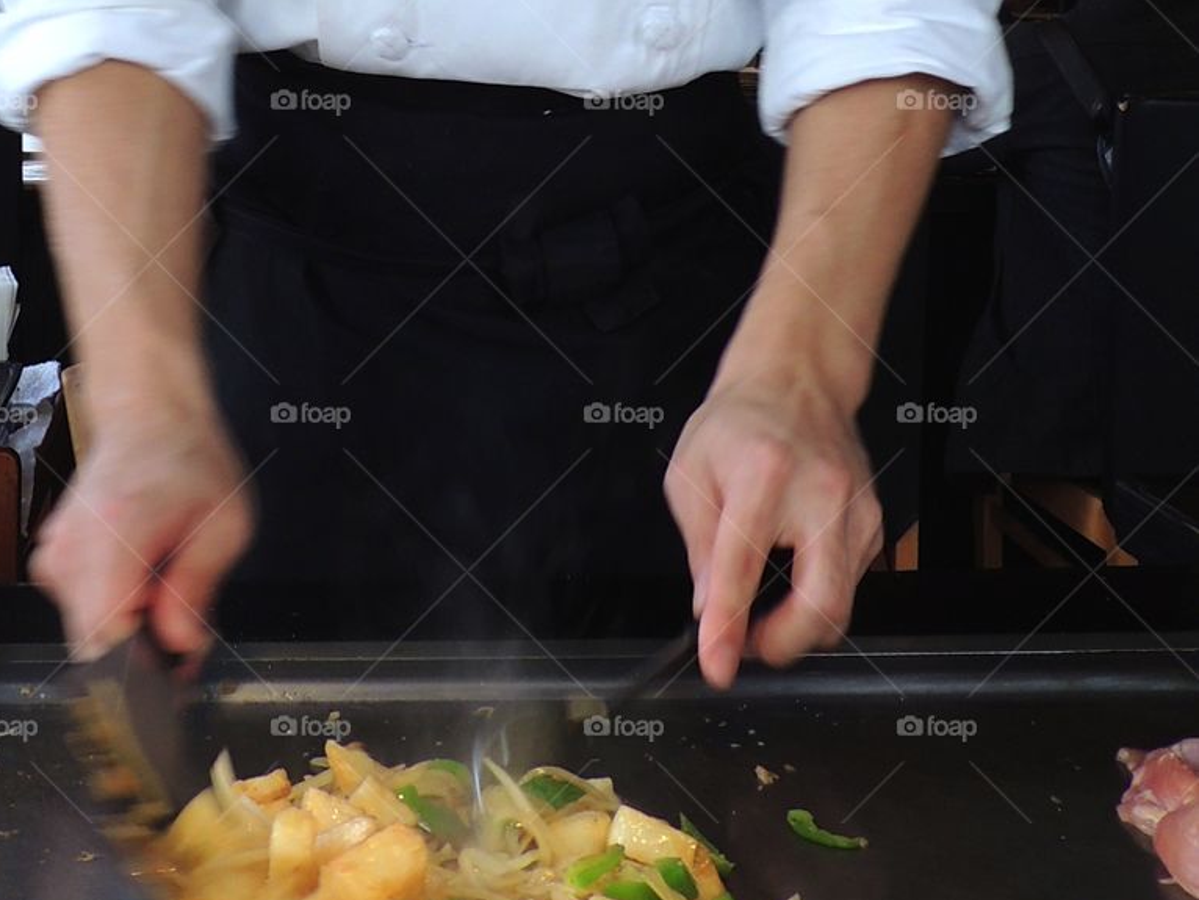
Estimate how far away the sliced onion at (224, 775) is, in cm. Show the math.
Opposite edges: (218, 756), (231, 807)
Actual size ≈ 3.5 cm
Apparent size = √((231 - 218)² + (807 - 756)²) = 53 px
Focal length ≈ 2020 px
Distance from the camera = focal length · actual size / apparent size = 2020 · 3.5 / 53 = 133.4 cm
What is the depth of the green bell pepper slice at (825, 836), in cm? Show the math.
Opposite edges: (786, 814), (864, 850)
Actual size ≈ 5.9 cm
Apparent size = √((864 - 786)² + (850 - 814)²) = 86 px
Distance from the camera = focal length · actual size / apparent size = 2020 · 5.9 / 86 = 138.6 cm
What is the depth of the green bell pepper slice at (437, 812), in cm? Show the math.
Opposite edges: (399, 791), (463, 840)
Actual size ≈ 5.3 cm
Apparent size = √((463 - 399)² + (840 - 791)²) = 81 px
Distance from the camera = focal length · actual size / apparent size = 2020 · 5.3 / 81 = 132.2 cm
